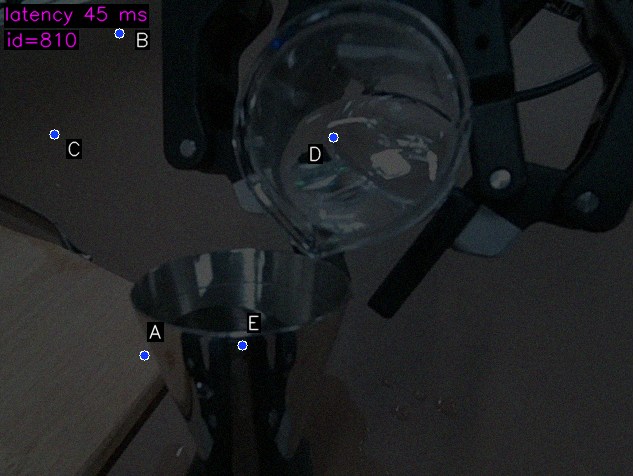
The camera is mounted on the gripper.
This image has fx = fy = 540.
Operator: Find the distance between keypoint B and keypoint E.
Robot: 18.1 in
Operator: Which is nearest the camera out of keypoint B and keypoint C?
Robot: Keypoint C
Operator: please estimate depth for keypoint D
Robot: 5.3 in
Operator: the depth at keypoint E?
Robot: 3.6 in
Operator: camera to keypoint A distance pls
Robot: 8.4 in
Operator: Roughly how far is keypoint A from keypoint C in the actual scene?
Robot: 7.6 in
